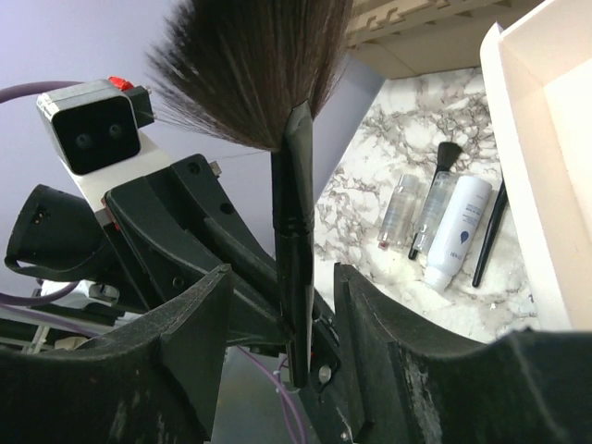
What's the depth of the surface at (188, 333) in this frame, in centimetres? 8.9 centimetres
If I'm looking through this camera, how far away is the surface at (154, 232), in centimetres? 18.5 centimetres
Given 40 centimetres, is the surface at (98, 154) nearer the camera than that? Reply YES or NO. YES
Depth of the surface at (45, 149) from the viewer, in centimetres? 65.9 centimetres
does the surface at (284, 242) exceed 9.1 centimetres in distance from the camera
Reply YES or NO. YES
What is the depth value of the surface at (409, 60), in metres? 0.652 metres
